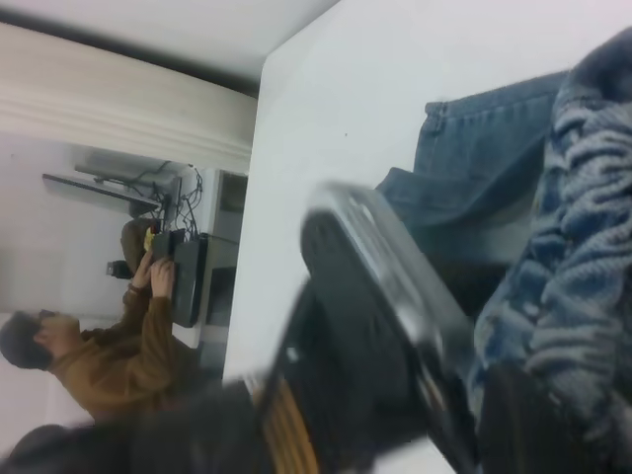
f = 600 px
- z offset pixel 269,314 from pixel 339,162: 6.1 inches
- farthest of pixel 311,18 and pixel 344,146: pixel 311,18
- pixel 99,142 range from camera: 40.8 inches
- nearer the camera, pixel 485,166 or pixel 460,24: pixel 485,166
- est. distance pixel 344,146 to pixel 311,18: 9.5 inches
